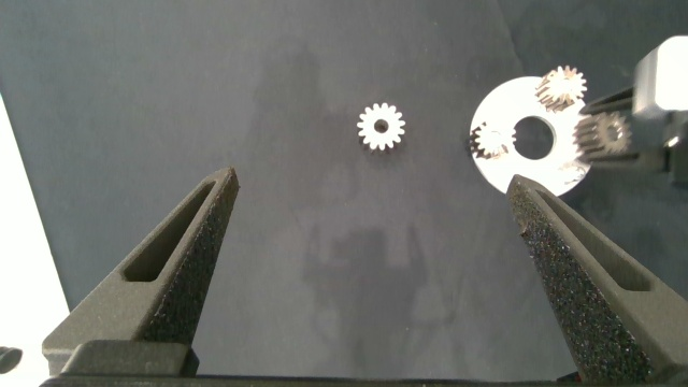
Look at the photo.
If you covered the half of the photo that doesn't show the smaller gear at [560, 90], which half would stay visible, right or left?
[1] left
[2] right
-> 2
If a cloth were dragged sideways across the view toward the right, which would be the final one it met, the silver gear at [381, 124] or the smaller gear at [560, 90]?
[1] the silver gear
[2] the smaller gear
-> 2
